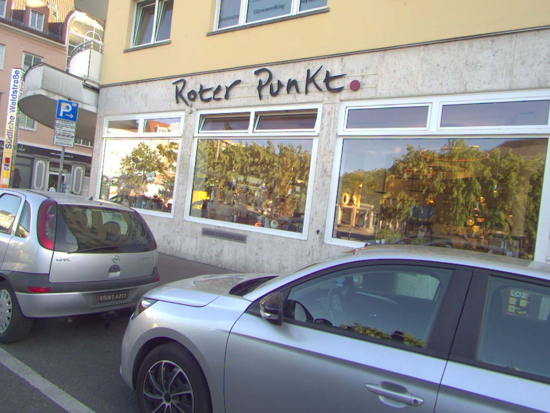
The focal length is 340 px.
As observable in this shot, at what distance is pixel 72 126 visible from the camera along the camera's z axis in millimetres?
7459

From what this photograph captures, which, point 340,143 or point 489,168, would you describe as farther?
point 489,168

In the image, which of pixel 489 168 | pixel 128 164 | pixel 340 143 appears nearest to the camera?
pixel 340 143

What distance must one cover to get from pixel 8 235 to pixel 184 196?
5044mm

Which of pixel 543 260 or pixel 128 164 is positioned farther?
pixel 128 164

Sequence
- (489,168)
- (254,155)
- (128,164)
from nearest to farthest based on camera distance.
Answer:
(128,164) → (489,168) → (254,155)

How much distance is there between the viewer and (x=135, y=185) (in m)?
9.34

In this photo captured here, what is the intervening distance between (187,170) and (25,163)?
70.9 ft

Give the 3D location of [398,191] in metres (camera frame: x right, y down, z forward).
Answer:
(6.81, -0.78, 19.03)

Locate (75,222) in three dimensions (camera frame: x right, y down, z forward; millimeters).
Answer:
(-2047, 158, 3413)

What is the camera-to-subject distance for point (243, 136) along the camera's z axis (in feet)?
24.4

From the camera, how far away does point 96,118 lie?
10.7 meters

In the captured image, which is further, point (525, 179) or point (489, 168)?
point (489, 168)

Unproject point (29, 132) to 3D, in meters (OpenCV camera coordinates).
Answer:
(-17.02, -4.93, 23.10)

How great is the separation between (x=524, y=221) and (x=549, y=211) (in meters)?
3.09

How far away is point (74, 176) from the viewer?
24.9m

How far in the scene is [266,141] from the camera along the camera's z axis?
755cm

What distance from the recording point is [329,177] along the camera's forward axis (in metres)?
6.48

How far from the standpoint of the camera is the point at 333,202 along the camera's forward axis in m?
6.46

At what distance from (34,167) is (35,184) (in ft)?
3.82

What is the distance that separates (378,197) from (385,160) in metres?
1.19

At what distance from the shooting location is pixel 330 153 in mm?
6475

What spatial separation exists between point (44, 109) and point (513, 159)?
561 inches
